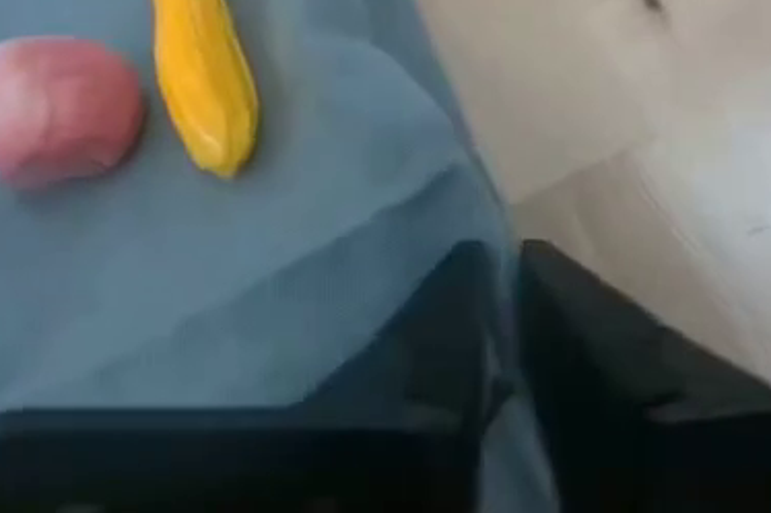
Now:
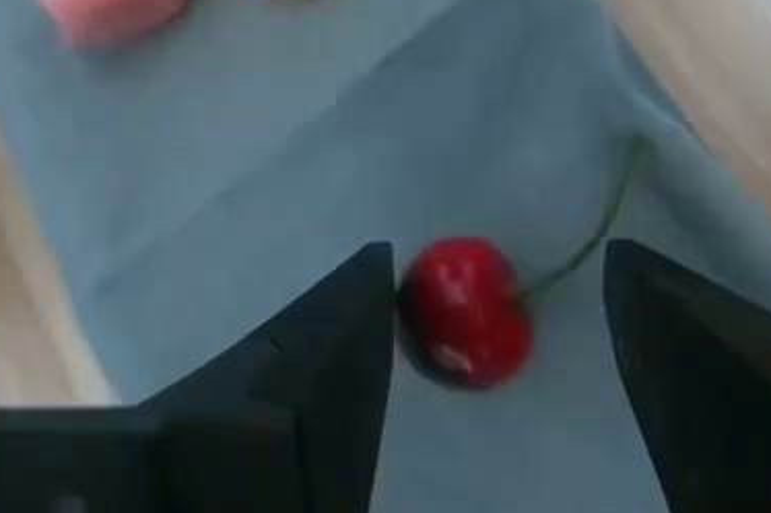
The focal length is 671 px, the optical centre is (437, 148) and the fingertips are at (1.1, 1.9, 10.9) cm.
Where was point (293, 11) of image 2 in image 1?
[220, 189]
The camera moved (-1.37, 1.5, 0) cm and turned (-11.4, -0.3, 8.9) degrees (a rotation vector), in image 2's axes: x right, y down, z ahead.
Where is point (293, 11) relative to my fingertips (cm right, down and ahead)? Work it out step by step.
Match in image 1: (220, 189)
Lens distortion: small
Without the rotation = (220, 189) rotated by (11.4, 0.3, -8.9) degrees = (222, 89)
Parallax in y = 89 - 11 = 78 px
Pixels from centre = 89 - 148 = -59 px
Depth = (focal length * move down - pixels from centre * move ahead) / parallax = (671 * 1.5 - (-59) * 0) / 78 = (1006.5 - 0) / 78 = 1006.5 / 78 = 12.9 cm
Right of the camera = (x - centre x) * depth / focal length = (293 - 437) * 12.9 / 671 = -2.8 cm
Down from the camera = (y - centre y) * depth / focal length = (11 - 148) * 12.9 / 671 = -2.6 cm
Offset = (right, down, depth) - fingertips = (-2.8, -2.6, 12.9) - (1.1, 1.9, 10.9) = (-3.9, -4.5, 2.0) cm
Between the fingers? no
